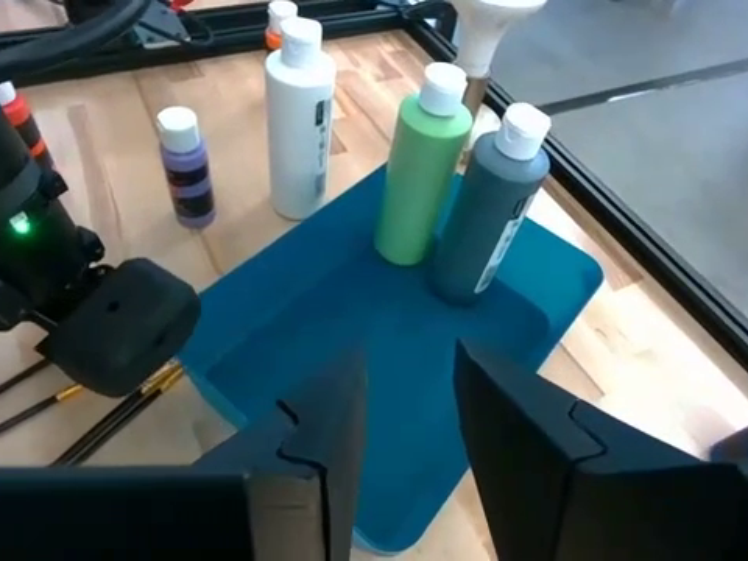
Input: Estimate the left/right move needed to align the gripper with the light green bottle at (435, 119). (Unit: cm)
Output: Maybe 2.9 cm right.
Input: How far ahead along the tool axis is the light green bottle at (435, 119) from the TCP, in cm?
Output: Looks like 24.5 cm.
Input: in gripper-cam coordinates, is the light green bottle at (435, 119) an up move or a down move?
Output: It's up.
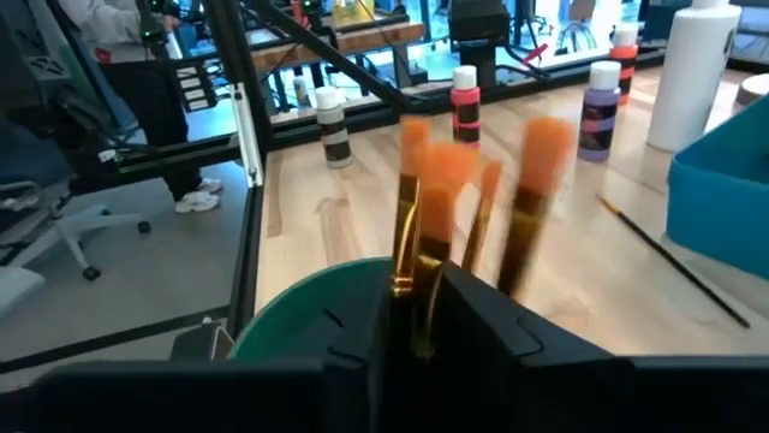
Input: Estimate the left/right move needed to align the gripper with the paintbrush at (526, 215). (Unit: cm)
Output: Maybe 2.7 cm right.
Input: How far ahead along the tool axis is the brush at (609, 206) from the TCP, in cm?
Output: Looks like 23.7 cm.
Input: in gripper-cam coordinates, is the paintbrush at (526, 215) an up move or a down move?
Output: It's up.
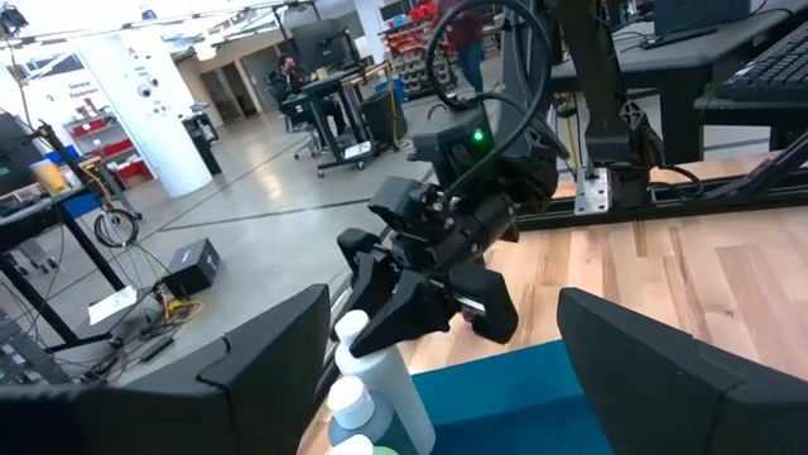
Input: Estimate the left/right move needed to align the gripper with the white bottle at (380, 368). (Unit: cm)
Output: Maybe 3.2 cm left.
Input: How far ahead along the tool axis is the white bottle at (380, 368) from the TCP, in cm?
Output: Looks like 16.4 cm.
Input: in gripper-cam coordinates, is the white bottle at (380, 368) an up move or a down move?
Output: It's down.
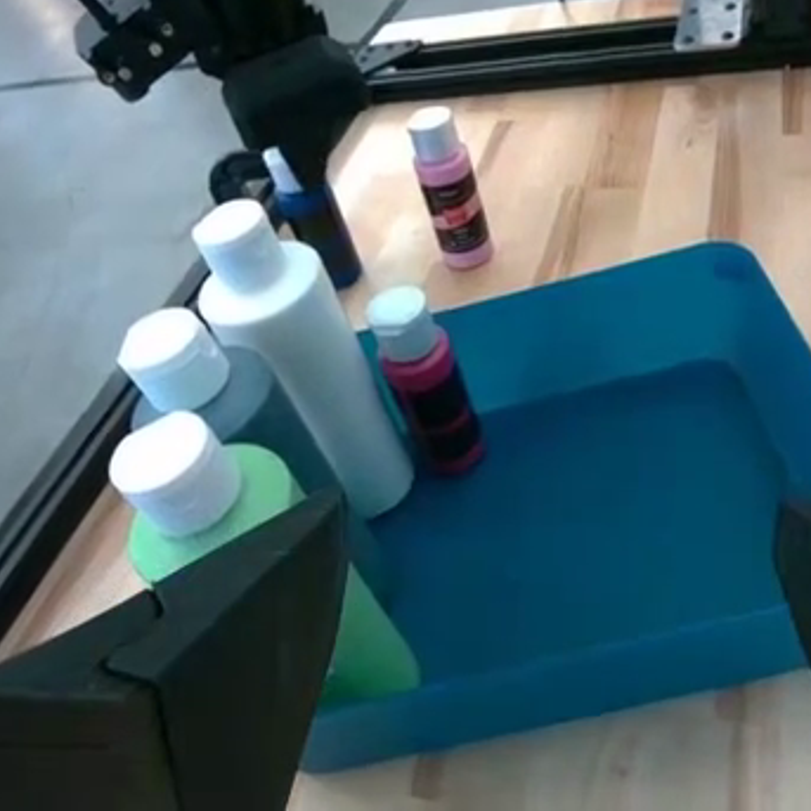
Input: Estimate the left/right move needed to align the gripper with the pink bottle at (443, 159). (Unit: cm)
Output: Maybe 4.1 cm left.
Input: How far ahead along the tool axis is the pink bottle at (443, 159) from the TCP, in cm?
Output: Looks like 37.0 cm.
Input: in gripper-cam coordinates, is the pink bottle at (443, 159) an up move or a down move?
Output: It's up.
